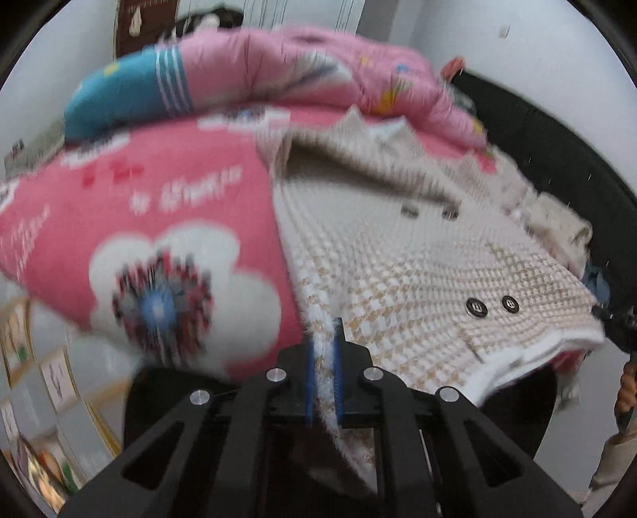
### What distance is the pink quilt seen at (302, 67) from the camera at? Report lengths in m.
0.540 metres.

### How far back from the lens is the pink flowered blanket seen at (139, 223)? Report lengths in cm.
25.0 centimetres.

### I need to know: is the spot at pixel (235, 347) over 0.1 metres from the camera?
Yes.

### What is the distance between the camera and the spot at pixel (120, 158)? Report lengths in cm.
34.0 centimetres.

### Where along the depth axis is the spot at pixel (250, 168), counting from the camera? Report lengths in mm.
358 millimetres.

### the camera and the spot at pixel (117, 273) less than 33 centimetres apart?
Yes.

